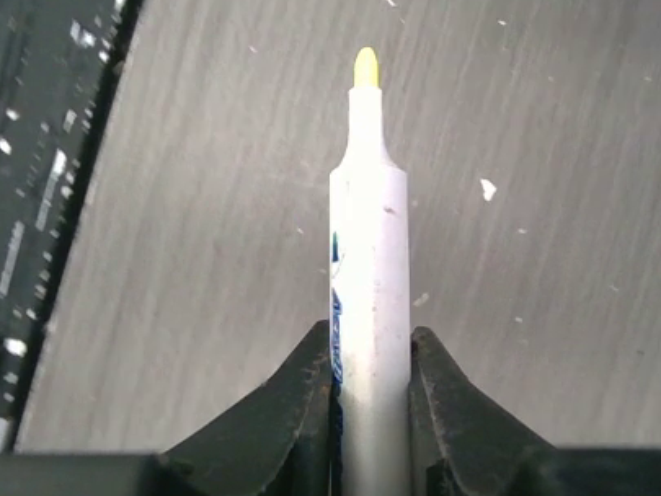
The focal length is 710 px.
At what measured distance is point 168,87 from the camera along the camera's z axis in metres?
0.360

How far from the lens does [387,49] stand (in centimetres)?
35.1

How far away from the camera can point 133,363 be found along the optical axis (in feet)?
1.210

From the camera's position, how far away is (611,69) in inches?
13.54

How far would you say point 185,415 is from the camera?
36.8 cm

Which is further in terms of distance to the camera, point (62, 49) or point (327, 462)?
point (62, 49)

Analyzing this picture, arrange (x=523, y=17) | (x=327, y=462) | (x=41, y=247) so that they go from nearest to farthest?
1. (x=327, y=462)
2. (x=523, y=17)
3. (x=41, y=247)

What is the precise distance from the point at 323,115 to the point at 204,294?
0.109 meters

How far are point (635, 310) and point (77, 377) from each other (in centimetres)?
28.8

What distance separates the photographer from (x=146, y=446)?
1.215 feet

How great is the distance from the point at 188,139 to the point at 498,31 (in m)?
0.164

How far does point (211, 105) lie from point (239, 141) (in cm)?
2.3

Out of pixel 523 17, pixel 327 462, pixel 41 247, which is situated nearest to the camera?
pixel 327 462

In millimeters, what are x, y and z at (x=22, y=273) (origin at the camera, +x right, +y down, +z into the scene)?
(-156, 13, 370)

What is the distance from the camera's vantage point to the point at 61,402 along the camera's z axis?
372mm

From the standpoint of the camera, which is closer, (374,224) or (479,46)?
(374,224)

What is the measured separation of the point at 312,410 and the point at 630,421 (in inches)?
12.08

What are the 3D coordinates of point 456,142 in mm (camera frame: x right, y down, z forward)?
(63, -53, 351)

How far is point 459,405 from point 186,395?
29.1cm

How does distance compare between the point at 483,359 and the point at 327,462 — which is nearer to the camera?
the point at 327,462

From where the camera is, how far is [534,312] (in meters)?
0.353

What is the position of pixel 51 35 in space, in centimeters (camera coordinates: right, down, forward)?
(-13.8, -10.6, 36.1)

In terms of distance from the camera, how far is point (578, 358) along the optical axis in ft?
1.156
